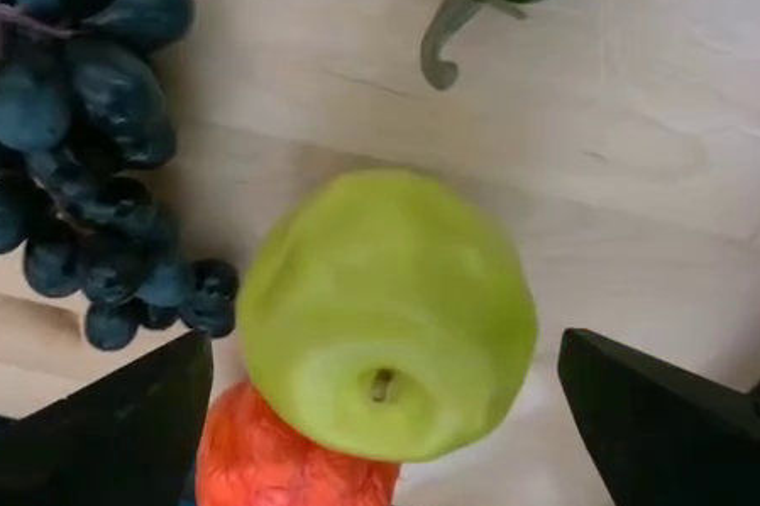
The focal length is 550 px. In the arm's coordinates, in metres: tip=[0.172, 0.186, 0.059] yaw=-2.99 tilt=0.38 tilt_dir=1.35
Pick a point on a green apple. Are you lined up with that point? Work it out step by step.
Green apple: pixel (385, 312)
Where the gripper would land: (387, 327)
Offset right in the image ≈ -0.002 m
Offset up in the image ≈ 0.002 m
Image right, in the arm's axes = (cos(yaw), sin(yaw)) = (cos(-2.99), sin(-2.99)) = (-0.989, -0.151)
Image up, in the arm's axes = (-sin(yaw), cos(yaw)) = (0.151, -0.989)
Move = offset right × image right + offset up × image up = -0.002 × (-0.989, -0.151) + 0.002 × (0.151, -0.989) = (0.002, -0.002) m
Goal = tip + move = (0.172, 0.186) + (0.002, -0.002) = (0.174, 0.184) m
Length of the move = √(0.002² + (-0.002)²) = 0.003 m
Lined up (within 0.02 m)? 0.003 < 0.02, so yes
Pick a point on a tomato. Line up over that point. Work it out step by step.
Tomato: pixel (298, 483)
Where the gripper would land: (387, 327)
Offset right in the image ≈ -0.024 m
Offset up in the image ≈ -0.088 m
Image right, in the arm's axes = (cos(yaw), sin(yaw)) = (cos(-2.99), sin(-2.99)) = (-0.989, -0.151)
Image up, in the arm's axes = (-sin(yaw), cos(yaw)) = (0.151, -0.989)
Move = offset right × image right + offset up × image up = -0.024 × (-0.989, -0.151) + (-0.088) × (0.151, -0.989) = (0.010, 0.091) m
Goal = tip + move = (0.172, 0.186) + (0.010, 0.091) = (0.182, 0.277) m
Length of the move = √(0.010² + 0.091²) = 0.092 m
Already lined up (within 0.02 m)? 0.092 ≥ 0.02, so no
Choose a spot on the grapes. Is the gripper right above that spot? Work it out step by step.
Grapes: pixel (44, 104)
Where the gripper would land: (387, 327)
Offset right in the image ≈ -0.075 m
Offset up in the image ≈ 0.036 m
Image right, in the arm's axes = (cos(yaw), sin(yaw)) = (cos(-2.99), sin(-2.99)) = (-0.989, -0.151)
Image up, in the arm's axes = (-sin(yaw), cos(yaw)) = (0.151, -0.989)
Move = offset right × image right + offset up × image up = -0.075 × (-0.989, -0.151) + 0.036 × (0.151, -0.989) = (0.080, -0.024) m
Goal = tip + move = (0.172, 0.186) + (0.080, -0.024) = (0.252, 0.162) m
Length of the move = √(0.080² + (-0.024)²) = 0.084 m
Lined up (within 0.02 m)? 0.084 ≥ 0.02, so no
